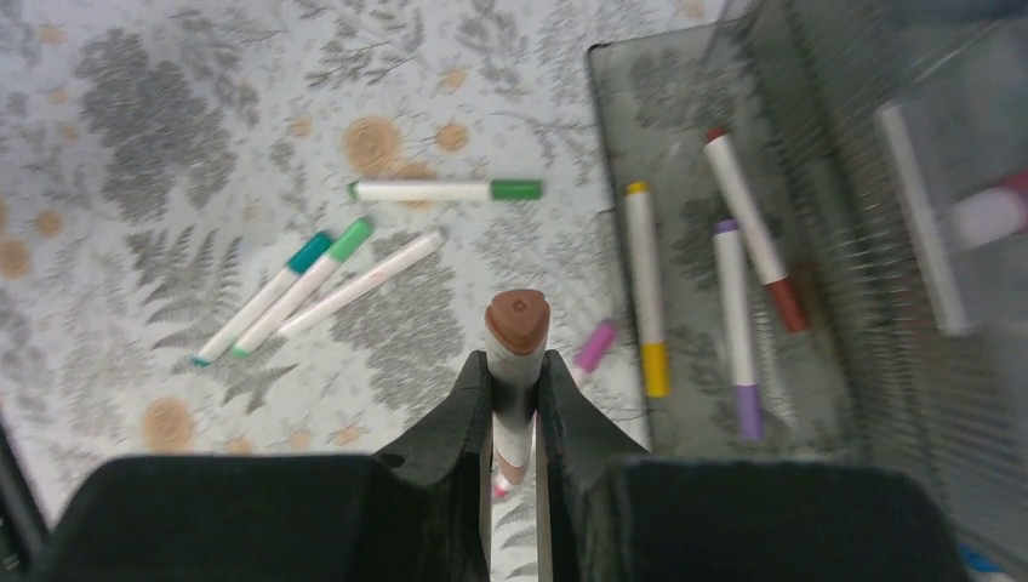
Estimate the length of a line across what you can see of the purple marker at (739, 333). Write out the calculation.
Real size ≈ 12.2 cm
Edges: (726, 221), (752, 438)
Size in the image = √((752 − 726)² + (438 − 221)²) = 219 px
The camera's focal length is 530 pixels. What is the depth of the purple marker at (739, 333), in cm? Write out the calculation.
Distance = focal length × real size ÷ size in the image = 530 × 12.2 ÷ 219 = 29.5 cm
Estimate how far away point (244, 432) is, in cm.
35.0
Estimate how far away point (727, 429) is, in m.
0.31
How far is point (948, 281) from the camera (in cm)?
14.7
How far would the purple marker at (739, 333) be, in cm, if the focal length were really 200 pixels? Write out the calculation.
Distance = focal length × real size ÷ size in the image = 200 × 12.2 ÷ 219 = 11.1 cm
